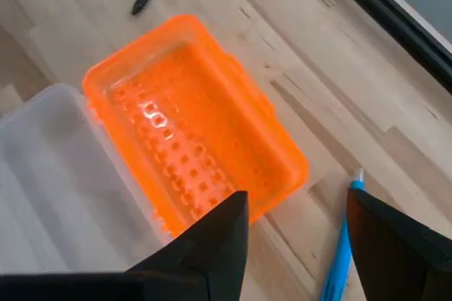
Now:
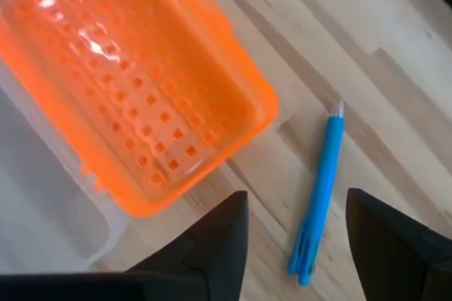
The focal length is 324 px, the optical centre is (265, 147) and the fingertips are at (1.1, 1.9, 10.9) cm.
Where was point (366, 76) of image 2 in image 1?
[382, 148]
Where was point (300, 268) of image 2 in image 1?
out of view
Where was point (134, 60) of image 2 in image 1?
[197, 132]
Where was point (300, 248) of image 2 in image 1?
[326, 295]
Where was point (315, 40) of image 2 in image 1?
[340, 119]
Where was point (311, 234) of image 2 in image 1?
[336, 283]
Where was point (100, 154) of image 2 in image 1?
[166, 204]
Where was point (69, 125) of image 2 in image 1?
[146, 180]
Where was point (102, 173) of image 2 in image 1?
[167, 218]
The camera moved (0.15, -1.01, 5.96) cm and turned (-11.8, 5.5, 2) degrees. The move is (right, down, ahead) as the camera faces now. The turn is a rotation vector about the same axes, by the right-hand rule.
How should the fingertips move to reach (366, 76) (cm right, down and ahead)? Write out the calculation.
Match in image 1: (382, 148)
Lens distortion: small
Corrected for the turn = (382, 148) rotated by (11.8, -5.5, -2) degrees = (349, 78)
Disparity in x = 349 - 366 = -17 px
Pixels from centre = 349 - 265 = 84 px
Depth = (focal length * move right - pixels from centre * move ahead) / disparity = (324 * 0.15 - 84 * 5.96) / (-17) = (48.6 - 500.64) / (-17) = -452.04 / (-17) = 26.6 cm
Right of the camera = (x - centre x) * depth / focal length = (366 - 265) * 26.6 / 324 = 8.3 cm
Down from the camera = (y - centre y) * depth / focal length = (76 - 147) * 26.6 / 324 = -5.8 cm
From the fingertips = (right, down, depth) - fingertips = (8.3, -5.8, 26.6) - (1.1, 1.9, 10.9) = (7.2, -7.7, 15.7) cm
Between the fingers? no
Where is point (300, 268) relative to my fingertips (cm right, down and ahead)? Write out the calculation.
Match in image 1: out of view, so can't triangulate
Depth by eye: about 24.4 cm
Right of the camera = (x - centre x) * depth / focal length = (300 - 265) * 24.4 / 324 = 2.6 cm
Down from the camera = (y - centre y) * depth / focal length = (268 - 147) * 24.4 / 324 = 9.1 cm
From the fingertips = (right, down, depth) - fingertips = (2.6, 9.1, 24.4) - (1.1, 1.9, 10.9) = (1.5, 7.2, 13.5) cm
Between the fingers? no
